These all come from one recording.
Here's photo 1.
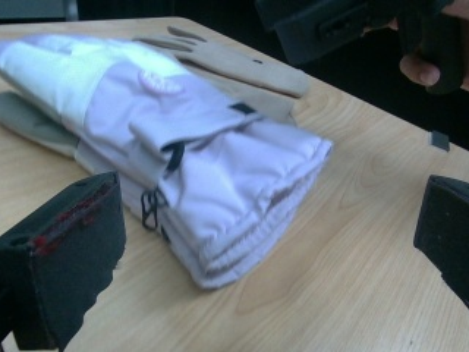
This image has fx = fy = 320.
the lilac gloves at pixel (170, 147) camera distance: 16.1 centimeters
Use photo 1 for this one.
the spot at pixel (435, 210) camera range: 8.5 centimeters
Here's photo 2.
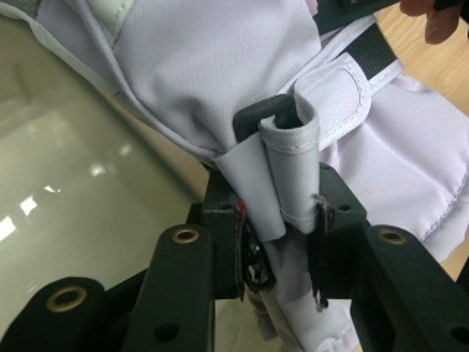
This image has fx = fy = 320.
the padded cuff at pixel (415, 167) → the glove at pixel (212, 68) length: 8.5 centimeters
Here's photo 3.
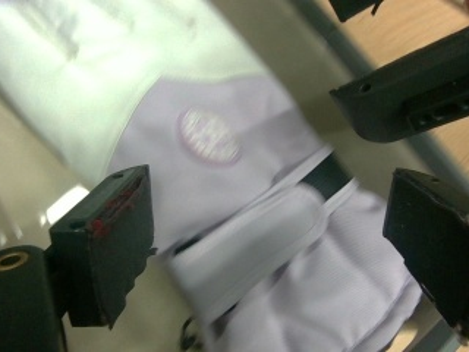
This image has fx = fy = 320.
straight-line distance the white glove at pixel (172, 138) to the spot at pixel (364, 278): 10.0 centimeters
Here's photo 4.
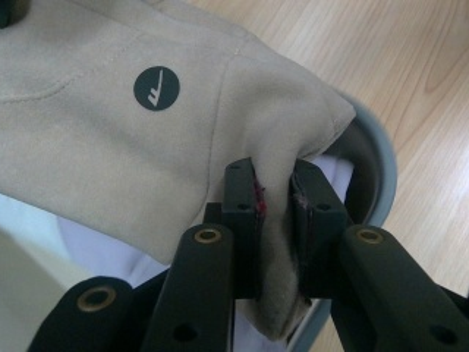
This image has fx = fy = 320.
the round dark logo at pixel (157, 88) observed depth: 14.8 centimeters
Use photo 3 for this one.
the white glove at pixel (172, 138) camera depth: 12.9 centimeters
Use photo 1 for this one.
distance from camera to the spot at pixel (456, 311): 19.7 centimeters
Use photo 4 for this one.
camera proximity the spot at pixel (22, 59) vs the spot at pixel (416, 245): the spot at pixel (22, 59)
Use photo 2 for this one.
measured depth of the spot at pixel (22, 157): 23.5 centimeters
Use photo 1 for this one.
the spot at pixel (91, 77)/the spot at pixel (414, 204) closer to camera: the spot at pixel (91, 77)
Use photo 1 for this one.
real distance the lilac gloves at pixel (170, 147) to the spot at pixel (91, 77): 8.2 centimeters
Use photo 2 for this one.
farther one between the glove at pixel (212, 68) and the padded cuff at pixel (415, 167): the padded cuff
